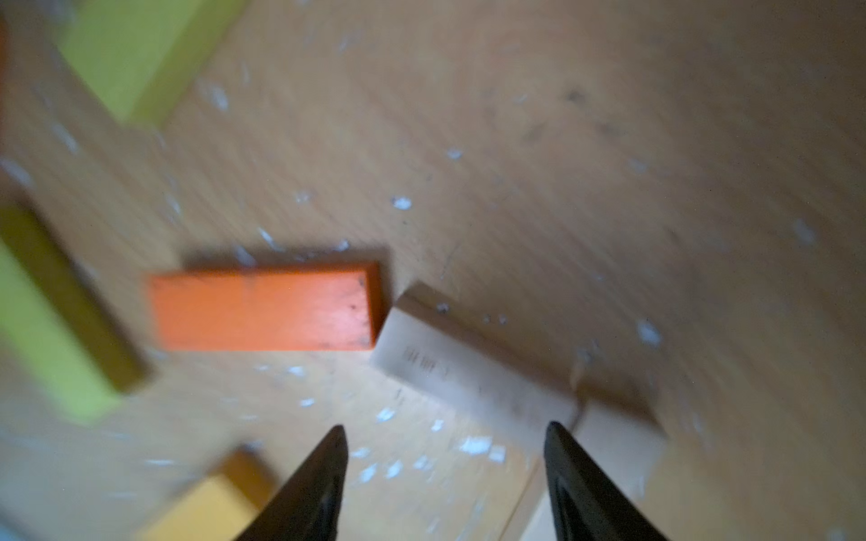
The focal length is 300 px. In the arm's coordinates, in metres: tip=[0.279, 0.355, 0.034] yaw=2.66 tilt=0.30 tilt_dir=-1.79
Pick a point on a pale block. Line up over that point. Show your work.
Pale block: pixel (469, 374)
Going straight down, the gripper lands at: (441, 409)
Offset right in the image ≈ 0.010 m
Offset up in the image ≈ 0.013 m
Image right, in the arm's axes = (cos(yaw), sin(yaw)) = (cos(2.66), sin(2.66)) = (-0.886, 0.463)
Image up, in the arm's axes = (-sin(yaw), cos(yaw)) = (-0.463, -0.886)
Move = offset right × image right + offset up × image up = 0.010 × (-0.886, 0.463) + 0.013 × (-0.463, -0.886) = (-0.015, -0.007) m
Target = tip + move = (0.279, 0.355) + (-0.015, -0.007) = (0.264, 0.348) m
Length of the move = √((-0.015)² + (-0.007)²) = 0.017 m
Already lined up (within 0.02 m)? 0.017 < 0.02, so yes
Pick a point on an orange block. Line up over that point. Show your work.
Orange block: pixel (264, 311)
Going straight down, the gripper lands at: (441, 409)
Offset right in the image ≈ -0.062 m
Offset up in the image ≈ 0.034 m
Image right, in the arm's axes = (cos(yaw), sin(yaw)) = (cos(2.66), sin(2.66)) = (-0.886, 0.463)
Image up, in the arm's axes = (-sin(yaw), cos(yaw)) = (-0.463, -0.886)
Move = offset right × image right + offset up × image up = -0.062 × (-0.886, 0.463) + 0.034 × (-0.463, -0.886) = (0.039, -0.059) m
Target = tip + move = (0.279, 0.355) + (0.039, -0.059) = (0.318, 0.296) m
Length of the move = √(0.039² + (-0.059)²) = 0.071 m
Already lined up (within 0.02 m)? 0.071 ≥ 0.02, so no
